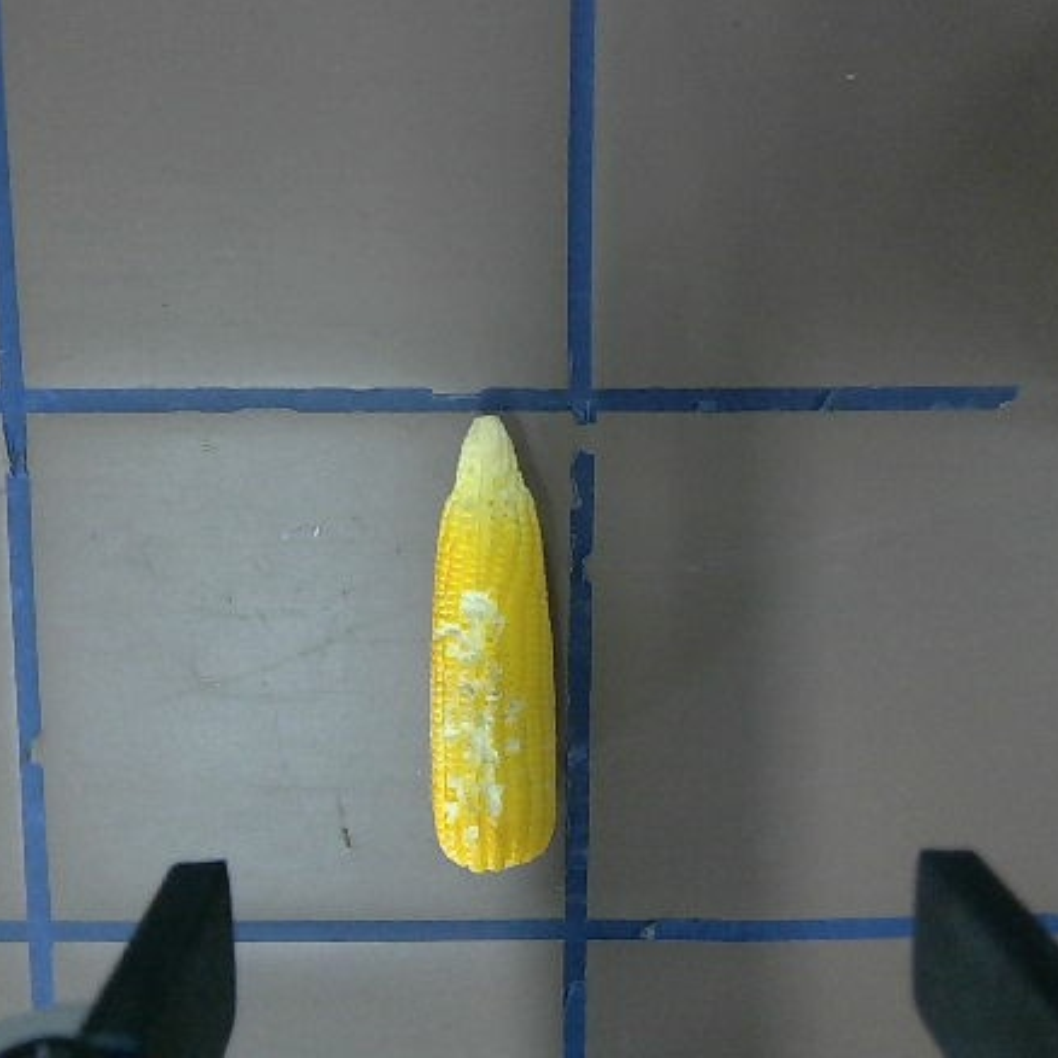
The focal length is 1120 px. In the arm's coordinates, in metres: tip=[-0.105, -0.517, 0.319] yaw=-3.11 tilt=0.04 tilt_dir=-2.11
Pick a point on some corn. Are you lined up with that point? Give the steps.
Corn: at (489, 696)
Where the gripper would land: (500, 568)
Offset right in the image ≈ -0.007 m
Offset up in the image ≈ -0.050 m
Image right, in the arm's axes = (cos(yaw), sin(yaw)) = (cos(-3.11), sin(-3.11)) = (-1.000, -0.032)
Image up, in the arm's axes = (-sin(yaw), cos(yaw)) = (0.032, -1.000)
Move = offset right × image right + offset up × image up = -0.007 × (-1.000, -0.032) + (-0.050) × (0.032, -1.000) = (0.005, 0.050) m
New position = tip + move = (-0.105, -0.517) + (0.005, 0.050) = (-0.100, -0.467) m
Distance to move = √(0.005² + 0.050²) = 0.050 m
Lined up (within 0.02 m)? 0.050 ≥ 0.02, so no
